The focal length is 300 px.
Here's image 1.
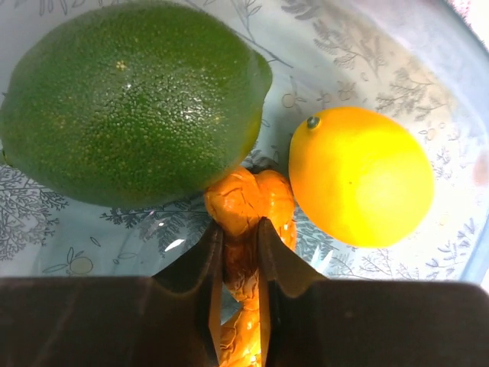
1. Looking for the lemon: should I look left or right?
Right.
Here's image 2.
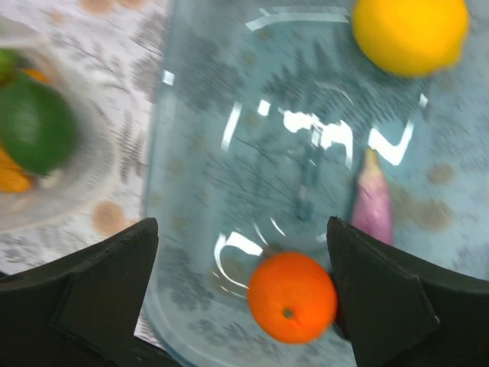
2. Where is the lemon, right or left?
Right.
